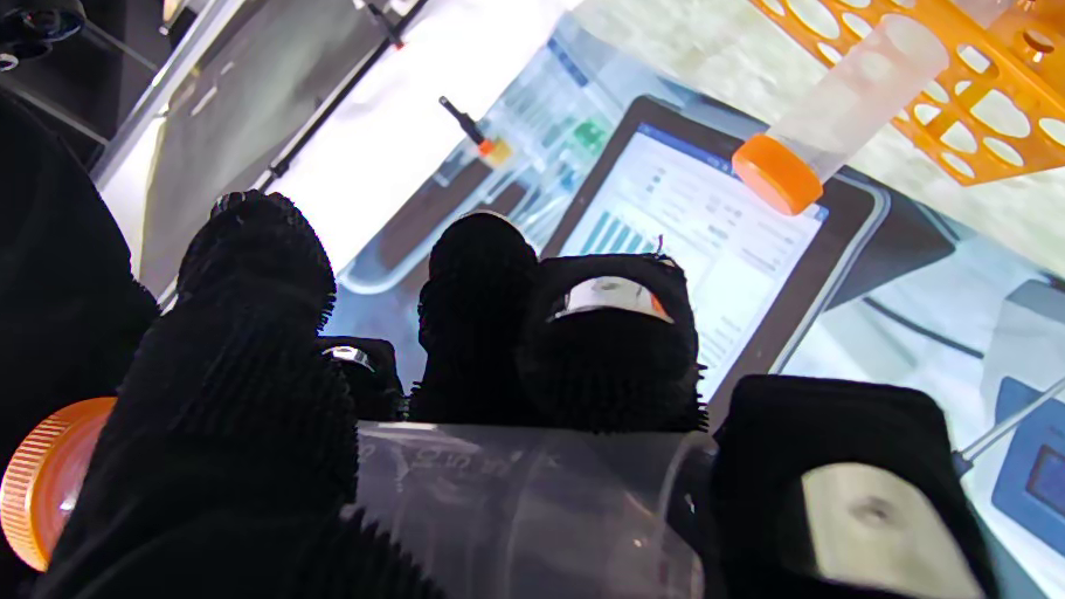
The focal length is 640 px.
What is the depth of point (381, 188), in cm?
122.6
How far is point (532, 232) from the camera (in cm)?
97.5
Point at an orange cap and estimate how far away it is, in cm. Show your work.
Position in the image: (773, 170)
Opposite edges: (743, 145), (810, 204)
Size in the image = √((810 − 743)² + (204 − 145)²) = 89 px
Physical size ≈ 3.3 cm
Depth = focal length × physical size ÷ size in the image = 640 × 3.3 ÷ 89 = 23.7 cm
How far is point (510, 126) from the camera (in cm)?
107.4
